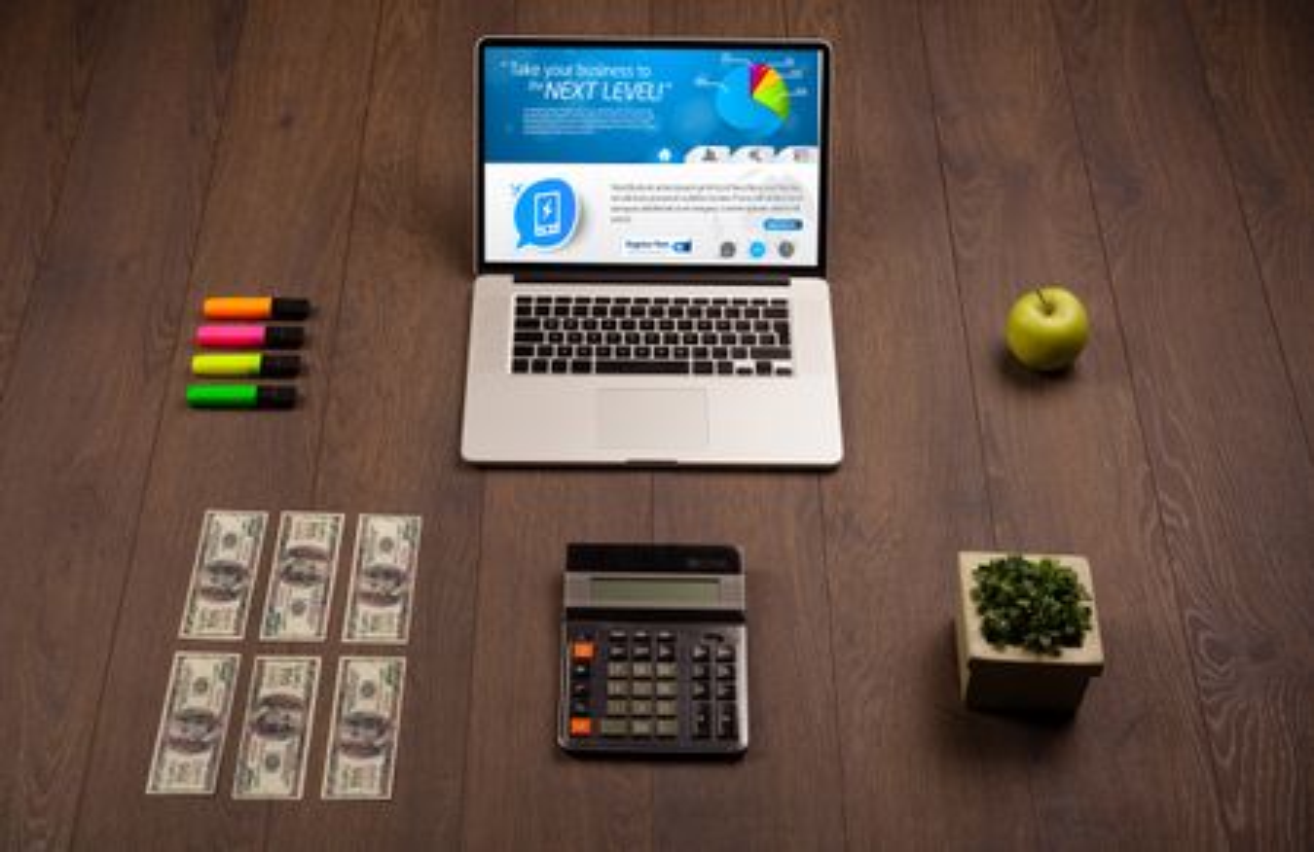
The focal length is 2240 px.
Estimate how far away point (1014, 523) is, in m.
2.12
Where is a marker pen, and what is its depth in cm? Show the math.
Pixel: (240, 395)
Edge pixels: (188, 395), (296, 398)
Size in the image = √((296 − 188)² + (398 − 395)²) = 108 px
Real size ≈ 10.6 cm
Distance = focal length × real size ÷ size in the image = 2240 × 10.6 ÷ 108 = 219.9 cm
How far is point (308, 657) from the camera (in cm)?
202.7
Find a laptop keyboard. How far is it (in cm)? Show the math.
Pixel: (652, 337)
Edge pixels: (515, 334), (789, 339)
Size in the image = √((789 − 515)² + (339 − 334)²) = 274 px
Real size ≈ 27.2 cm
Distance = focal length × real size ÷ size in the image = 2240 × 27.2 ÷ 274 = 222.4 cm
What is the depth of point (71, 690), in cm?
201.3
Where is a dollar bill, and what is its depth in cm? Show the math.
Pixel: (275, 727)
Edge pixels: (264, 798), (290, 657)
Size in the image = √((290 − 264)² + (798 − 657)²) = 143 px
Real size ≈ 12.7 cm
Distance = focal length × real size ÷ size in the image = 2240 × 12.7 ÷ 143 = 198.9 cm
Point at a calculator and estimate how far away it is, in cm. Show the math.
Pixel: (652, 652)
Edge pixels: (652, 547), (655, 757)
Size in the image = √((655 − 652)² + (757 − 547)²) = 210 px
Real size ≈ 18.9 cm
Distance = focal length × real size ÷ size in the image = 2240 × 18.9 ÷ 210 = 201.6 cm
